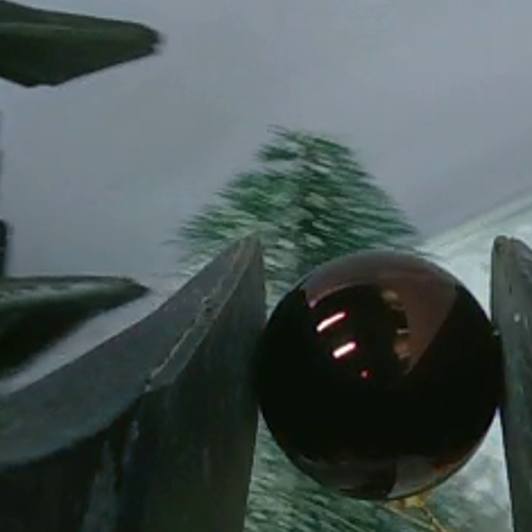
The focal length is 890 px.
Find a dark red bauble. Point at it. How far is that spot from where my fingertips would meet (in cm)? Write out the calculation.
Where the fingertips would meet: pixel (374, 263), depth ~ 14.9 cm
Dark red bauble: pixel (379, 358), depth ~ 12.2 cm
Ahead = object depth - fingertip depth = 12.2 - 14.9 = -2.7 cm
Right of the fingertips ~ 0.1 cm
Down from the fingertips ~ 1.0 cm
Distance = sqrt(ahead**2 + right**2 + down**2) = sqrt((-2.7)**2 + 0.1**2 + 1.0**2) = 2.9 cm
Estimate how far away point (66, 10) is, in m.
0.66
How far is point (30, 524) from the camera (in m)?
0.05
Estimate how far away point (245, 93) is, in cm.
73.4
